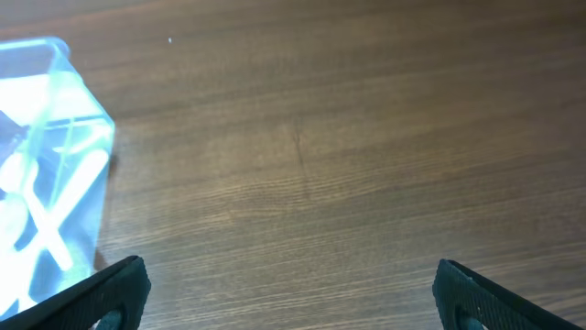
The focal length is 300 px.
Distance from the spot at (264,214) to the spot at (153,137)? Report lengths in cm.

15.3 cm

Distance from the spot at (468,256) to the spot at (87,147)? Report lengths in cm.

38.1 cm

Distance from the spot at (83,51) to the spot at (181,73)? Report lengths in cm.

15.4 cm

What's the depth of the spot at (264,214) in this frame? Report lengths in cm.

26.9 cm

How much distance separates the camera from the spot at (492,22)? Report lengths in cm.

39.7 cm

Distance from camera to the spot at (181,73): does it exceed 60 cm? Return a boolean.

False

